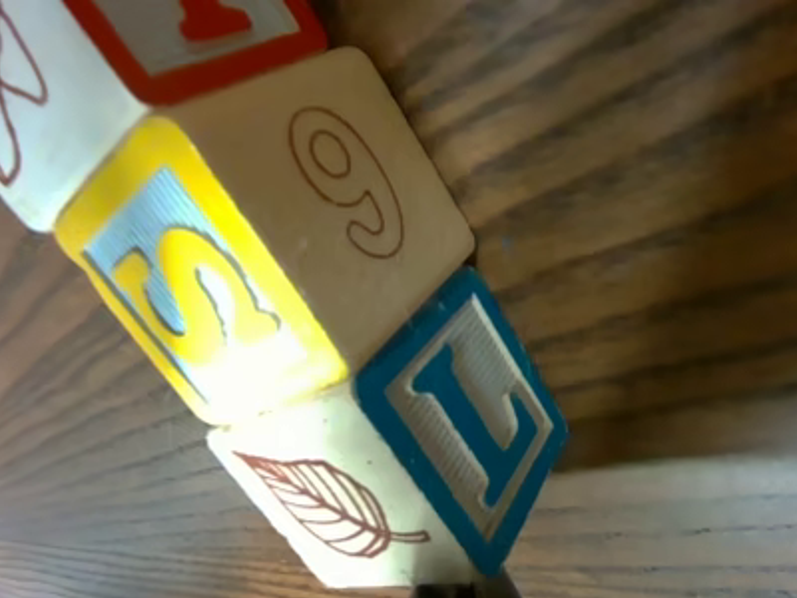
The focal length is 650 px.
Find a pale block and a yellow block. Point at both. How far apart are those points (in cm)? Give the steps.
Pale block: pixel (264, 232), depth: about 6.0 cm
Yellow block: pixel (154, 230), depth: about 6.4 cm
Offset in the image plane: about 1.2 cm
Depth offset = 6.4 - 6.0 = 0.4 cm
Total distance = sqrt(offset in the image plane^2 + depth offset^2) = sqrt(1.2^2 + 0.4^2) = 1.3 cm
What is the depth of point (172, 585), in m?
0.208
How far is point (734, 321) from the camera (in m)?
0.076
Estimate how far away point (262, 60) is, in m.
0.066
